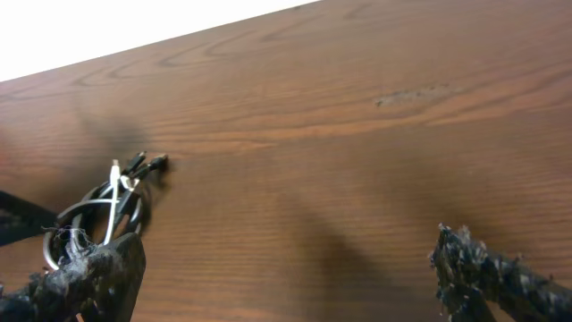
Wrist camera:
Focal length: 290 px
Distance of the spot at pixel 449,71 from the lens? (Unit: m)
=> Roughly 0.29 meters from the viewpoint.
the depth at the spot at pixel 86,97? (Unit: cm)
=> 50 centimeters, roughly.
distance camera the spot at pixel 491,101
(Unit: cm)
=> Somewhere near 25 centimeters.
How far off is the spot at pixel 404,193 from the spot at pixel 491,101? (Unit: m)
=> Roughly 0.12 meters in a straight line.
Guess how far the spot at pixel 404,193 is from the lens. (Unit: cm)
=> About 22 centimeters from the camera.
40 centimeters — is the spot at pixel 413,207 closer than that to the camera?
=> yep
